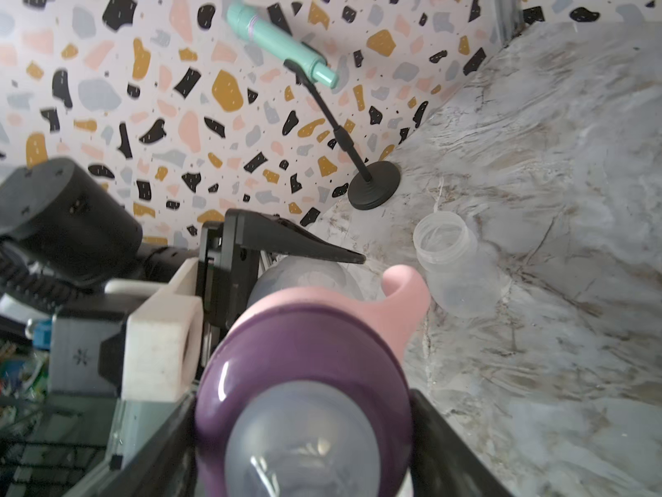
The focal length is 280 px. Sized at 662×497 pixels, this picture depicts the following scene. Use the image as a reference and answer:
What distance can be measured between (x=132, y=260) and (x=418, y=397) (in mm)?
191

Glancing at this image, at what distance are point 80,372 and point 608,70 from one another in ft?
2.231

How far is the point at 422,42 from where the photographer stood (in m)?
0.602

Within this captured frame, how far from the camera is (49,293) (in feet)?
0.340

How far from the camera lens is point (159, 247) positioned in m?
0.206

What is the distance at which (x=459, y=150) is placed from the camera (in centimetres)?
53.1

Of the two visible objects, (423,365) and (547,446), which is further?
(423,365)

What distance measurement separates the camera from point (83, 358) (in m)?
0.089

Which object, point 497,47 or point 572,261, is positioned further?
point 497,47

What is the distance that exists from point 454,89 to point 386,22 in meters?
0.232

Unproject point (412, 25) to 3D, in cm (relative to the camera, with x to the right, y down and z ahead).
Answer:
(16.2, -42.0, 57.8)

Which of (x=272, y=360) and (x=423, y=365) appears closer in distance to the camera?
(x=272, y=360)

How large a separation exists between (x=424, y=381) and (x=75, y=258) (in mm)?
375

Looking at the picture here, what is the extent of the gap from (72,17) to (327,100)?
1.437 feet

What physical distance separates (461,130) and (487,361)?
397 millimetres

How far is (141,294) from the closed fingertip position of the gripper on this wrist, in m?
0.085

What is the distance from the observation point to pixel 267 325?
0.081m

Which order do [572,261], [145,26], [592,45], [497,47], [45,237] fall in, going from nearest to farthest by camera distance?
[45,237] < [572,261] < [145,26] < [592,45] < [497,47]

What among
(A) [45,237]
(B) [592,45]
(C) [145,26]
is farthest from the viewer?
(B) [592,45]

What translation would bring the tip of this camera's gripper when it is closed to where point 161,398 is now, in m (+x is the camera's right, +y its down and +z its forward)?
(-0.053, 0.000, 0.000)

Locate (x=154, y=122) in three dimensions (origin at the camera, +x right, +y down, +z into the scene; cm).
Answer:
(-33.4, -22.2, 49.2)

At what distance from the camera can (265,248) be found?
6.47 inches

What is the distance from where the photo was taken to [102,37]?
409 millimetres

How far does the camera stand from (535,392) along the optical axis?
30.8 cm

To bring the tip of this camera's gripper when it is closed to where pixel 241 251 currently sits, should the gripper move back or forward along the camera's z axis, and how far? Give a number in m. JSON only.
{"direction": "forward", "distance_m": 0.073}

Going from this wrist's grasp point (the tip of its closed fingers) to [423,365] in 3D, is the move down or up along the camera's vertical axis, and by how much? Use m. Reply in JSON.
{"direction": "down", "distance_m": 0.092}

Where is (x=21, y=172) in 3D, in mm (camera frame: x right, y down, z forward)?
(-187, -43, 149)
